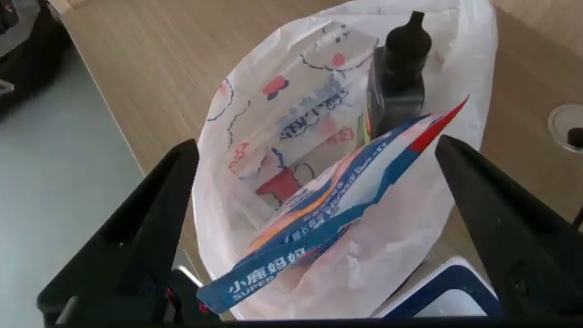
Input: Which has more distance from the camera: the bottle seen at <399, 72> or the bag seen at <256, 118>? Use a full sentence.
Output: Comparing how far the bag seen at <256, 118> and the bottle seen at <399, 72> are from the camera, the farther is the bag.
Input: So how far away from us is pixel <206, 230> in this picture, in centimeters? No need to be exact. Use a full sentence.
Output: Measured from the camera, pixel <206, 230> is 23cm away.
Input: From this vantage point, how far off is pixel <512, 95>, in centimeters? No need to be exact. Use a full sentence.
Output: Pixel <512, 95> is at a depth of 33cm.
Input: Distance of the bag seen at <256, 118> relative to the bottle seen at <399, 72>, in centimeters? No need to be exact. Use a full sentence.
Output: The bottle seen at <399, 72> and the bag seen at <256, 118> are 15cm apart.
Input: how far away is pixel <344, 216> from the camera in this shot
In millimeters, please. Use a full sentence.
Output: Pixel <344, 216> is at a depth of 140mm.
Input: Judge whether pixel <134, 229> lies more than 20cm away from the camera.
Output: nope
